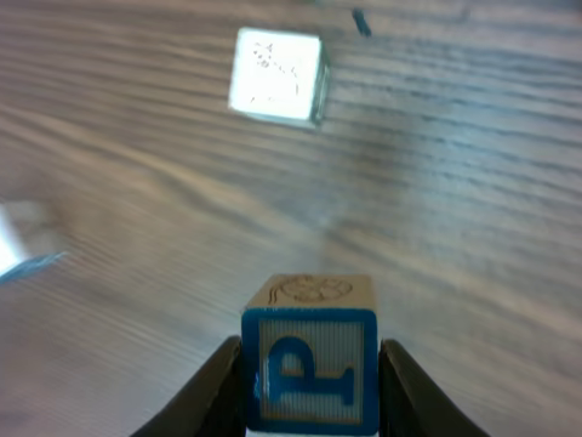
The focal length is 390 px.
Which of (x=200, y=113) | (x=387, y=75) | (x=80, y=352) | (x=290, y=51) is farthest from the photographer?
(x=80, y=352)

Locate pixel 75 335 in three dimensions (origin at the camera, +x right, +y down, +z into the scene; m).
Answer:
(-0.115, 0.063, 0.216)

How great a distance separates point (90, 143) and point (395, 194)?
15.2 centimetres

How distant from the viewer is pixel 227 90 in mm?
182

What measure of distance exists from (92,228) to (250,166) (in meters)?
0.090

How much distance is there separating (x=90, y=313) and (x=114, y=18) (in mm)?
149

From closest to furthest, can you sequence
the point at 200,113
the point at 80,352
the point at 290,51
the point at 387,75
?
the point at 290,51
the point at 387,75
the point at 200,113
the point at 80,352

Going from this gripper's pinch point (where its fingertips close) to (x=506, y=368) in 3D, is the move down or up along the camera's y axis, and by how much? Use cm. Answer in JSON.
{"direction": "down", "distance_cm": 3.2}

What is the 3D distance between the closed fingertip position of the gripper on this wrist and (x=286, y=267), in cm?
9.2

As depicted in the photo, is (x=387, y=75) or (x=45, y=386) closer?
(x=387, y=75)

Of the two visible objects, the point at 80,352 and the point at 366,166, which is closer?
the point at 366,166

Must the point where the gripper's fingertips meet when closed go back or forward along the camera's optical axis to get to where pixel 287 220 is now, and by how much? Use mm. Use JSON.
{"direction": "forward", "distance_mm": 88}

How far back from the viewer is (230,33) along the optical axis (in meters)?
0.179

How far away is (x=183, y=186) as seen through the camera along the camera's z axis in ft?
0.631

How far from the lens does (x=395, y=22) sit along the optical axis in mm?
163

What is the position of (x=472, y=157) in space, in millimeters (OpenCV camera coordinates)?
(77, -26, 162)

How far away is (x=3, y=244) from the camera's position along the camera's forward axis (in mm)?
183

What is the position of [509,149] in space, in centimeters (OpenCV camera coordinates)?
(9.1, -2.9, 15.8)

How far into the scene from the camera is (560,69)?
0.494 feet

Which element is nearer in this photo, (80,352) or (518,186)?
(518,186)

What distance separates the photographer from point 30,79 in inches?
8.03

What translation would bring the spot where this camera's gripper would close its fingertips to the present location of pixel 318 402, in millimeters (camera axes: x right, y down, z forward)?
(1, 5, -10)

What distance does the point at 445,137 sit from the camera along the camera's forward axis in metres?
0.163

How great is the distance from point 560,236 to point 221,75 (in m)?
0.164

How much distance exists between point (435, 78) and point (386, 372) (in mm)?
128

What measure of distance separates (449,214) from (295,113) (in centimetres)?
7.9

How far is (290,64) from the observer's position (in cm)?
14.4
